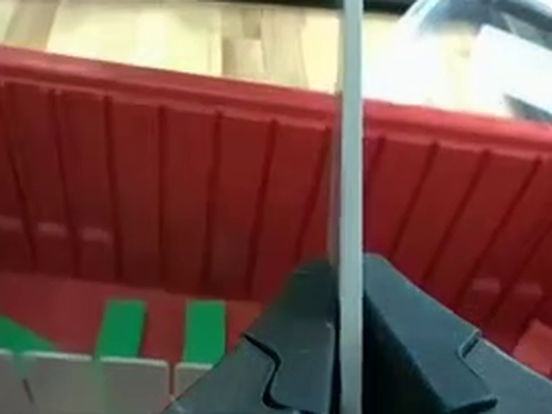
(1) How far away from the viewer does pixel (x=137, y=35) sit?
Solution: Roughly 71.3 centimetres.
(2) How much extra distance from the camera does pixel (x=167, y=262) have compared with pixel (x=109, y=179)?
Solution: Roughly 6.9 centimetres.
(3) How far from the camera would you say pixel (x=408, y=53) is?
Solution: Roughly 57.2 centimetres.
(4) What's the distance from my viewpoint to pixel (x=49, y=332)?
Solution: Roughly 46.9 centimetres.
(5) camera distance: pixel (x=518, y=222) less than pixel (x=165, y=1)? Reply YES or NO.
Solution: YES.
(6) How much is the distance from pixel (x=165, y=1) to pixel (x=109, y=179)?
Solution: Roughly 42.0 centimetres.
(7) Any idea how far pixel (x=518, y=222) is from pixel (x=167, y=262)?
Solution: Roughly 24.3 centimetres.
